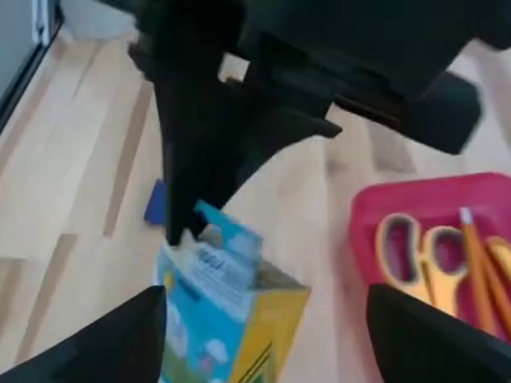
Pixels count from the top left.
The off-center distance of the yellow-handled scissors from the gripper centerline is 5.6 inches to the right.
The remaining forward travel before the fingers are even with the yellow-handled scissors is 7.0 inches.
